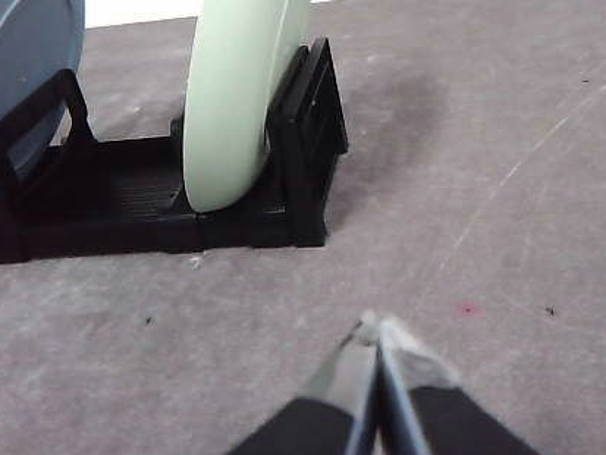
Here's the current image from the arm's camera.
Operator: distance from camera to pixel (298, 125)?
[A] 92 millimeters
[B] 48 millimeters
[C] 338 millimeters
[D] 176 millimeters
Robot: C
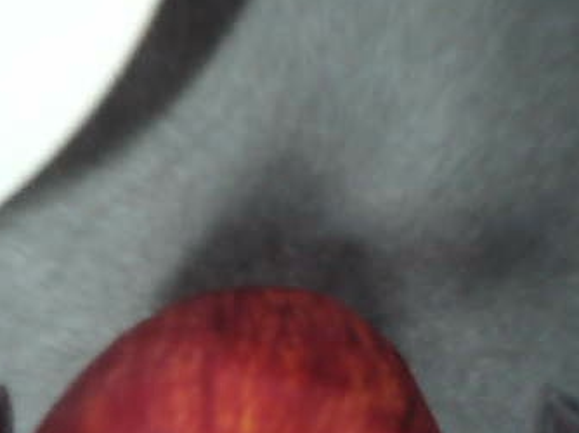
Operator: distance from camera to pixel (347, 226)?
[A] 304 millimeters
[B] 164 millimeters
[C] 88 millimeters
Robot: B
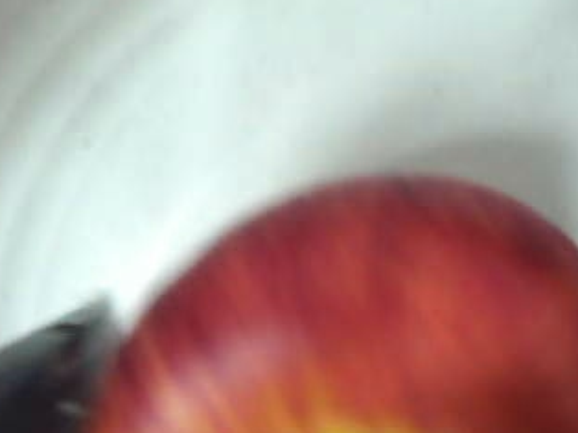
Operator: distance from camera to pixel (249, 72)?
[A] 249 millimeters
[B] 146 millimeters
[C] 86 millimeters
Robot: B
